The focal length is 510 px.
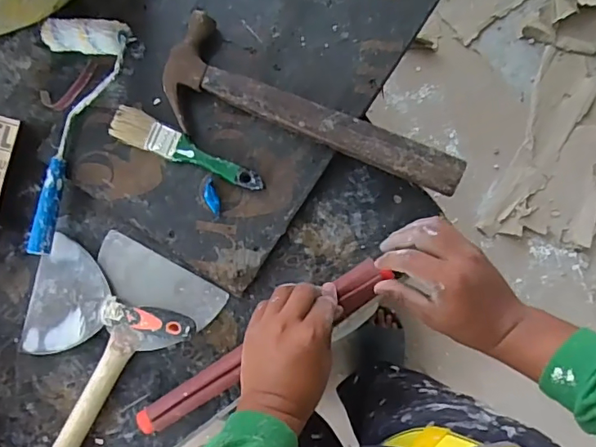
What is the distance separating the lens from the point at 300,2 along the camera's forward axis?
583 millimetres

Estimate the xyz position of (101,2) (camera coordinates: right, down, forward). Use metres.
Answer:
(-0.235, -0.265, 0.622)

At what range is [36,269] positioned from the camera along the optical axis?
0.608 meters

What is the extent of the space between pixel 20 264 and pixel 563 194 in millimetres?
1224

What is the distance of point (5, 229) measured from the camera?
60.7cm

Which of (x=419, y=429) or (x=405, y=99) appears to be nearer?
(x=419, y=429)

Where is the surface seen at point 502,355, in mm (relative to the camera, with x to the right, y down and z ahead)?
(186, 120, 463)

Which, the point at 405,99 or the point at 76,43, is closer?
the point at 76,43

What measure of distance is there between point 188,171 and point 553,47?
1.161 m

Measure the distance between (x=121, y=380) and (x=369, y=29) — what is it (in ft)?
1.598

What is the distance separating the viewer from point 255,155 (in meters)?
0.579

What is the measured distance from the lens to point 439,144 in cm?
135.0

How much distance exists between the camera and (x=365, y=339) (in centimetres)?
128.2

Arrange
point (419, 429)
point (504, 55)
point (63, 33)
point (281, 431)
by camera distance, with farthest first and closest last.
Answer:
point (504, 55) → point (63, 33) → point (419, 429) → point (281, 431)

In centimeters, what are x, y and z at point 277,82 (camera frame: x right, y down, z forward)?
(-2.3, -15.8, 58.1)

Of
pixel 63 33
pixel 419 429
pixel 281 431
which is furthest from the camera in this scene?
pixel 63 33

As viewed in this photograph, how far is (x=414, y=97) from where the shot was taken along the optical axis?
1371 mm

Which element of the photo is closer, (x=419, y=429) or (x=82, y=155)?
(x=419, y=429)

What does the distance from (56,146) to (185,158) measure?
15.3 centimetres

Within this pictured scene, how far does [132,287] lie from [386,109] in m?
0.959

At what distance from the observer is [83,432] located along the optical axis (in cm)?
57.7

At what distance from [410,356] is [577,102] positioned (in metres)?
0.792

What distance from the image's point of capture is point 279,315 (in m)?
0.486
